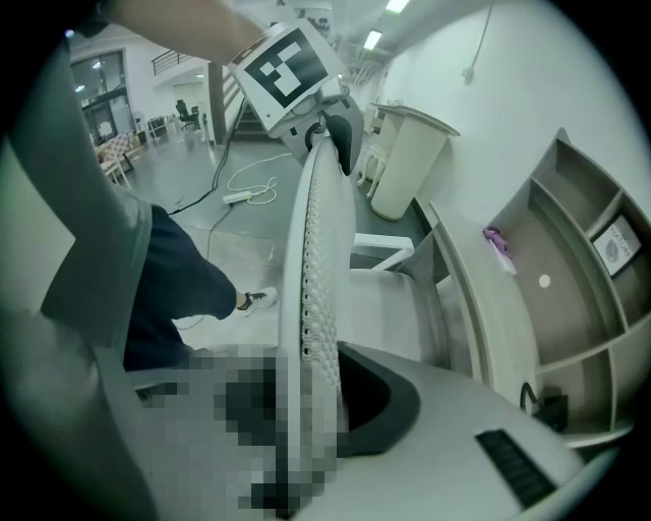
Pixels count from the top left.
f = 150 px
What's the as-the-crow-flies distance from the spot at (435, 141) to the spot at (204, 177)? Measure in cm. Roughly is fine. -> 191
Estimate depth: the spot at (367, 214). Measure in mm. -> 1139
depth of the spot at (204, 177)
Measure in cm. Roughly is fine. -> 114
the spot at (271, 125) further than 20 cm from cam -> No.
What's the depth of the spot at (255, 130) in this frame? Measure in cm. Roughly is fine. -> 167
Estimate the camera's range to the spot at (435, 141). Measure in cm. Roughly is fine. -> 65
